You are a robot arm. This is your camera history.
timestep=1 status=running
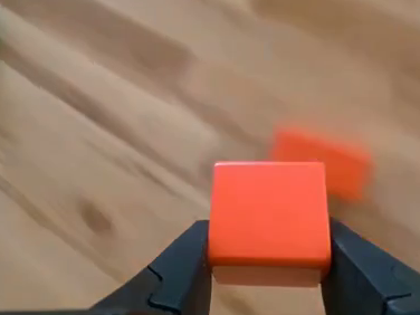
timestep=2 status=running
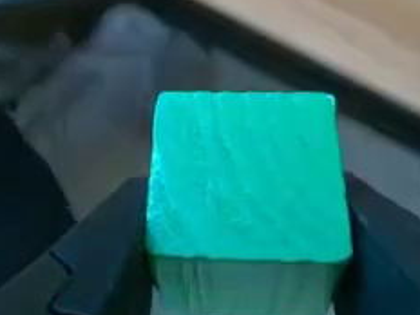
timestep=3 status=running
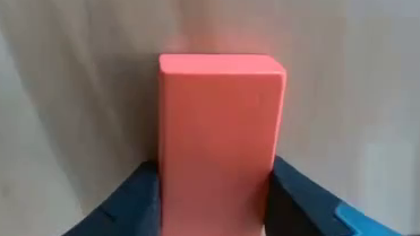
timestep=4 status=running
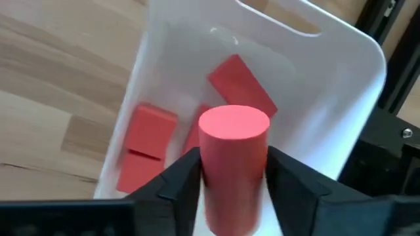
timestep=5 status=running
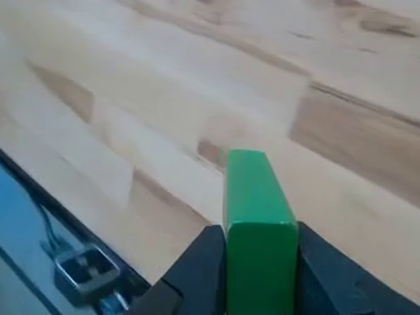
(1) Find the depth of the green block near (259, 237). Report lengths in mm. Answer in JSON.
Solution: {"value_mm": 87}
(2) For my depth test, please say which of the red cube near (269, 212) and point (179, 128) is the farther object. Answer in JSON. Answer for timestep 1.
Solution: {"value": "point (179, 128)"}
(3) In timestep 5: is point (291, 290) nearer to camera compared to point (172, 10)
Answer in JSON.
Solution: {"value": true}
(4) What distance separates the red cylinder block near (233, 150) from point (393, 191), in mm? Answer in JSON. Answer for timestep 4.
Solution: {"value_mm": 128}
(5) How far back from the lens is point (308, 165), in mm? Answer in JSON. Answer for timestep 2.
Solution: {"value_mm": 91}
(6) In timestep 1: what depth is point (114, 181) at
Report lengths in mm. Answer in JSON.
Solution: {"value_mm": 290}
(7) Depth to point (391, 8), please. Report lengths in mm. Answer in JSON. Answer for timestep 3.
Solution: {"value_mm": 99}
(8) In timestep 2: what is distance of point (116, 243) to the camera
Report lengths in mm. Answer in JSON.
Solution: {"value_mm": 78}
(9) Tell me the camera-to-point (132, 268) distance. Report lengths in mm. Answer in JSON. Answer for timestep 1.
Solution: {"value_mm": 276}
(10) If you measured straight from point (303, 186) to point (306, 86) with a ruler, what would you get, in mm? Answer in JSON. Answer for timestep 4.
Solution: {"value_mm": 154}
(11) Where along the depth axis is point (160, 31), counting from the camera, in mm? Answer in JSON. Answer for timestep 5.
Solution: {"value_mm": 325}
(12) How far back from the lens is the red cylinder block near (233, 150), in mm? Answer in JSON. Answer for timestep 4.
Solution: {"value_mm": 79}
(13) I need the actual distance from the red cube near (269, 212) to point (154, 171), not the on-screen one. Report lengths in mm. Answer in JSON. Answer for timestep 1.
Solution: {"value_mm": 198}
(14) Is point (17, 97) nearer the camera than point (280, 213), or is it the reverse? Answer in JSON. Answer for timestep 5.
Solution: {"value": "point (280, 213)"}
